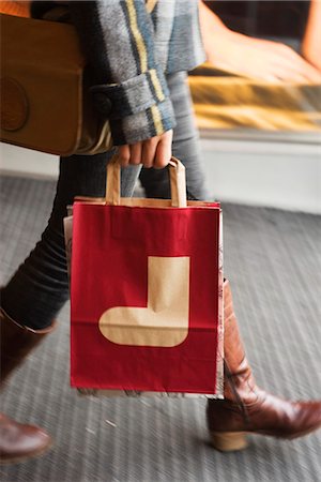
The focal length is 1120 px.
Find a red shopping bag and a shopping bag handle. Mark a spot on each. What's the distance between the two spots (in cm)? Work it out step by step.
Red shopping bag: pixel (146, 292), depth ~ 161.0 cm
Shopping bag handle: pixel (172, 176), depth ~ 159.3 cm
Gap across the image ~ 17.1 cm
Depth gap = 161.0 - 159.3 = 1.7 cm
Total distance = sqrt(gap across the image**2 + depth gap**2) = sqrt(17.1**2 + 1.7**2) = 17.2 cm
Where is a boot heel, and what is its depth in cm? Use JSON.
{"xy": [228, 440], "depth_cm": 189.6}
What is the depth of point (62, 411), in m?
1.988
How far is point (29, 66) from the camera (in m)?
1.517
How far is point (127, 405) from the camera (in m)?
2.017
